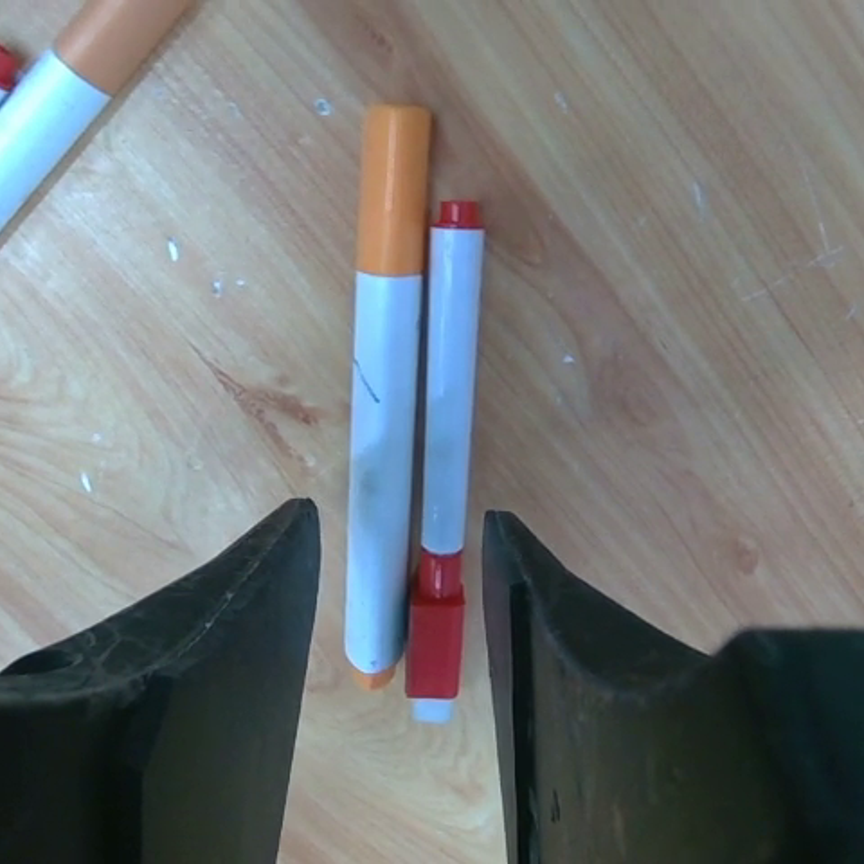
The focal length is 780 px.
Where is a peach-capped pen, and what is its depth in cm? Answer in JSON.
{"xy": [395, 134], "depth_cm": 13.8}
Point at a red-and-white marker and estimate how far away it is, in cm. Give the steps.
Location: (432, 665)
Opposite edges: (430, 720), (457, 203)
Apparent size = sqrt((457 - 430)**2 + (720 - 203)**2) = 518 px
Actual size ~ 11.2 cm
Distance = focal length * actual size / apparent size = 780 * 11.2 / 518 = 16.9 cm
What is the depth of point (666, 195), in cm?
15.1
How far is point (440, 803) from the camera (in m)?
0.197
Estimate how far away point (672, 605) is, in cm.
18.1
